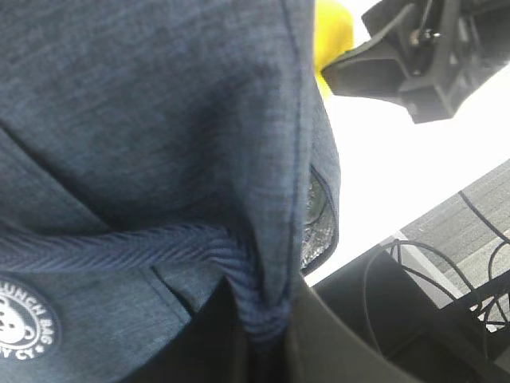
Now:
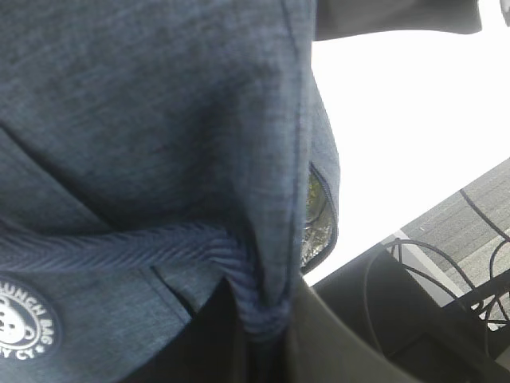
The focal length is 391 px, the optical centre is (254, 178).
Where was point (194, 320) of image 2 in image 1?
on the gripper
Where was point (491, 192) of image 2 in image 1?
[490, 194]
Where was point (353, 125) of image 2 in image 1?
[353, 127]
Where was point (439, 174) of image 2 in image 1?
[439, 176]
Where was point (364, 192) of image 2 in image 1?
[364, 194]
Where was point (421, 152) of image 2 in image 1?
[422, 153]
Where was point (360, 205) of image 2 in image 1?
[360, 206]
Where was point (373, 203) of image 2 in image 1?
[373, 204]
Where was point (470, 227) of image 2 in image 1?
[469, 228]
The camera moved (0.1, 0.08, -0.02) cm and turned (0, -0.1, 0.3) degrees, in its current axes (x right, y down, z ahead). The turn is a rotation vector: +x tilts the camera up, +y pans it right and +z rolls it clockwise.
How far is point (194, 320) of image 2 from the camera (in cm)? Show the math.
In image 1: it moves with the camera, so can't triangulate
Depth ≈ 8.2 cm
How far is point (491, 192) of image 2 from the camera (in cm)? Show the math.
In image 1: (490, 194)
Lens distortion: small
Without the rotation = (490, 194) rotated by (0, 0.1, -0.3) degrees = (491, 193)
Disparity in y = 193 - 192 = 1 px, too small to triangulate
Depth ≈ 134.7 cm
